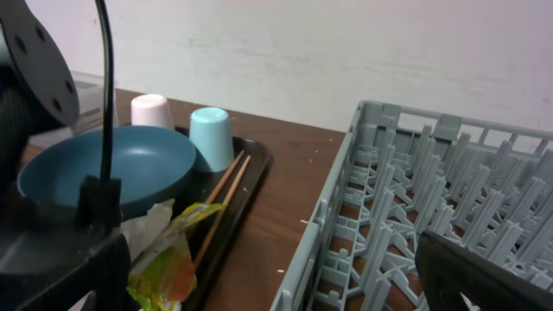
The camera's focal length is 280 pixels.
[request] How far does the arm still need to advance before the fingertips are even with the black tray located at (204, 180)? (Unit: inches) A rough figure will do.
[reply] 11 inches
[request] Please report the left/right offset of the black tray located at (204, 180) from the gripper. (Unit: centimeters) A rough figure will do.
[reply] 10 centimeters to the left
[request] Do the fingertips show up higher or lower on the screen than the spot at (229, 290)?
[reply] higher
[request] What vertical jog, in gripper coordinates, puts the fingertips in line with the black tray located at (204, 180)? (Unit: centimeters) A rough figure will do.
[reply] 14 centimeters down
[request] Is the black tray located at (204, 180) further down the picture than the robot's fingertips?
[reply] no
